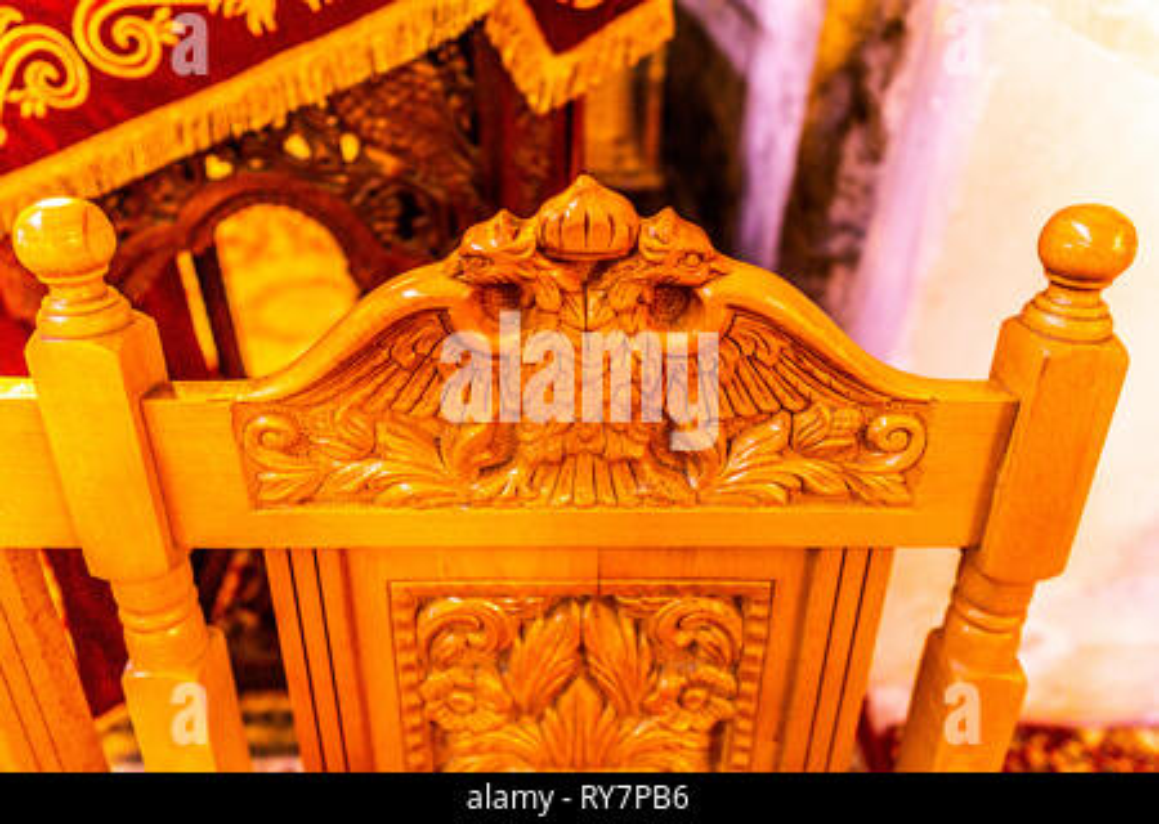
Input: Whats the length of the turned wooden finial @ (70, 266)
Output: 81 mm.
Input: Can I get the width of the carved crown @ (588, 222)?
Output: 56 mm.
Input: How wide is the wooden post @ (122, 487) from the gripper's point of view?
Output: 55 mm.
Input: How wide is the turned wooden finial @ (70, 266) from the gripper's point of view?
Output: 47 mm.
